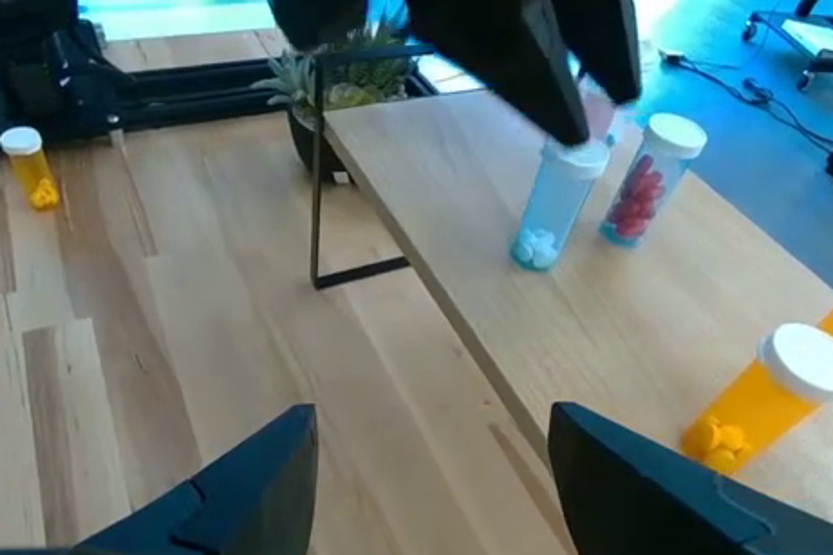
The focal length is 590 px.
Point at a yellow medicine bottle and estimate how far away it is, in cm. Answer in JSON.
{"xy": [20, 141], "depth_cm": 42.3}
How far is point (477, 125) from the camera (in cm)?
35.6
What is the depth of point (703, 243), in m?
0.31
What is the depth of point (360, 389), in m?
0.40
